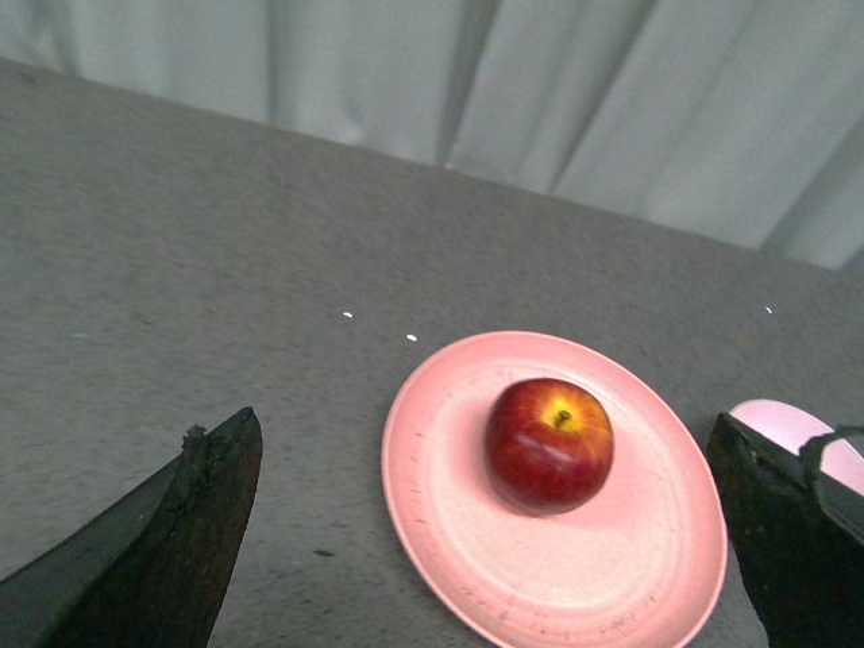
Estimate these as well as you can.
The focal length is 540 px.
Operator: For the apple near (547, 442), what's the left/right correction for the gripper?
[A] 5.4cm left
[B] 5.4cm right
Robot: [B]
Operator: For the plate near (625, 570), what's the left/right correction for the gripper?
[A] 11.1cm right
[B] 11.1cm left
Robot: [A]
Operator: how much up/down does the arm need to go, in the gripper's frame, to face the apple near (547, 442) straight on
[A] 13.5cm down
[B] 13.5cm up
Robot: [A]
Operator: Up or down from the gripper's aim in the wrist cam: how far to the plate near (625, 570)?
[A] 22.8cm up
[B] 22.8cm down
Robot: [B]
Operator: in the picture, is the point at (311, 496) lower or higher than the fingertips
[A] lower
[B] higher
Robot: [A]
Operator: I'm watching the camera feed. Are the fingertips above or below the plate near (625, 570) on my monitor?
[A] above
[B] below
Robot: [A]
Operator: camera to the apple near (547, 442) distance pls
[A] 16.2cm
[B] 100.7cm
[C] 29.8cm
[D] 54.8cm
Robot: [C]
